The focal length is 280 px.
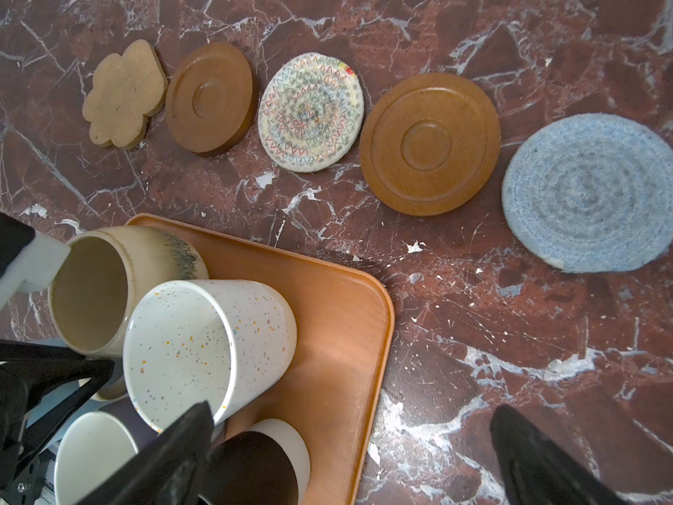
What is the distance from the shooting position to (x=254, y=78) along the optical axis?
28.7 cm

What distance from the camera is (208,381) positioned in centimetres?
23.2

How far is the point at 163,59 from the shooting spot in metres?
0.339

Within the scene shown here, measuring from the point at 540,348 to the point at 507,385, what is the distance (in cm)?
3.5

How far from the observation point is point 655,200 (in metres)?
0.180

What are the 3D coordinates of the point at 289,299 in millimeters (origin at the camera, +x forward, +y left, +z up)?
(262, 43, -40)

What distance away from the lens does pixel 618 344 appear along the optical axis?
18.6 cm

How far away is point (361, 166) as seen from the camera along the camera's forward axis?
0.790ft

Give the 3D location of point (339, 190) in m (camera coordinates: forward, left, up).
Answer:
(0.258, -0.003, 0.052)

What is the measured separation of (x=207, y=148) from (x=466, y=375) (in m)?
0.308

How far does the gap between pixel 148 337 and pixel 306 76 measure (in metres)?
0.243

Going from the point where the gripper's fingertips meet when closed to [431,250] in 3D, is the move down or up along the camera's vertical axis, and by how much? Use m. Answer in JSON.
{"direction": "up", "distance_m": 0.053}

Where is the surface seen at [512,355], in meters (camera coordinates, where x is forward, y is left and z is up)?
(0.205, -0.131, -0.072)

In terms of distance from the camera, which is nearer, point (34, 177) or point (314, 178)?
point (314, 178)

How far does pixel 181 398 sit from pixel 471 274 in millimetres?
229

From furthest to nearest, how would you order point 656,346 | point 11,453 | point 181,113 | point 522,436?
point 181,113
point 656,346
point 11,453
point 522,436

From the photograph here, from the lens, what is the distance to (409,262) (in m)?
0.234

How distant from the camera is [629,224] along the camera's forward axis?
0.183 metres

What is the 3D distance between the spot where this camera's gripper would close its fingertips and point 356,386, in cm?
15.3

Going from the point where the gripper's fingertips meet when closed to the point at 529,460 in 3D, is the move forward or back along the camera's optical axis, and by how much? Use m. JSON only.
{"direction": "back", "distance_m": 0.022}

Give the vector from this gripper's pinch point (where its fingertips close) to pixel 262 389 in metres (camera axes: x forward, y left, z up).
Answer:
(0.110, 0.055, -0.040)

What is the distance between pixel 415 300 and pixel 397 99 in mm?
157

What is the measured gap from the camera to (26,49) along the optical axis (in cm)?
42.5

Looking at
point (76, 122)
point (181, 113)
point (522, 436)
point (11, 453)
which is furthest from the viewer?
point (76, 122)

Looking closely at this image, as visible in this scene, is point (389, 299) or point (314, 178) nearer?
point (389, 299)

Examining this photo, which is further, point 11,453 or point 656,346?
point 656,346

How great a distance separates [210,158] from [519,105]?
290 mm
